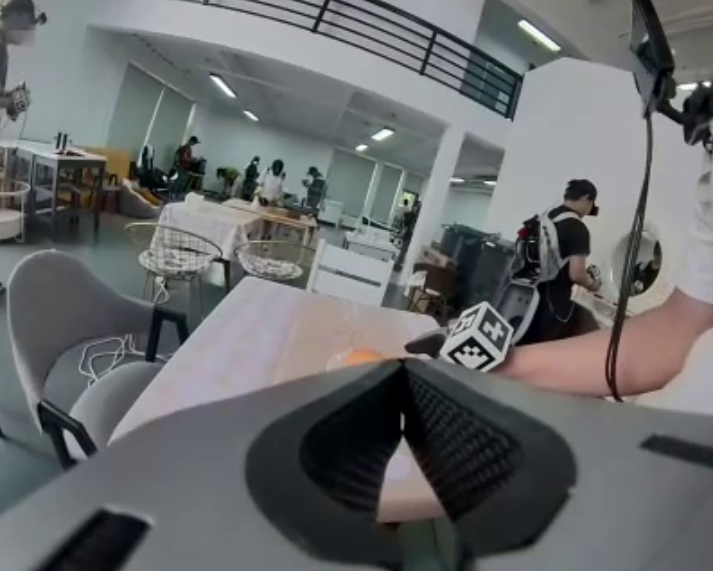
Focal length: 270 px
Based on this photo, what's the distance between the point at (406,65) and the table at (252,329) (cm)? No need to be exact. 371 centimeters.
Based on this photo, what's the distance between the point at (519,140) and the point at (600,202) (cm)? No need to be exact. 167 centimeters.
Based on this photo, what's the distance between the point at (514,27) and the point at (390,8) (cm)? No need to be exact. 324 centimeters.
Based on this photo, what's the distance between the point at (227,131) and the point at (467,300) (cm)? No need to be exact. 636 centimeters.
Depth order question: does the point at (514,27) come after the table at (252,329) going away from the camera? Yes.
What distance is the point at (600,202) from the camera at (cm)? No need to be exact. 187 centimeters.
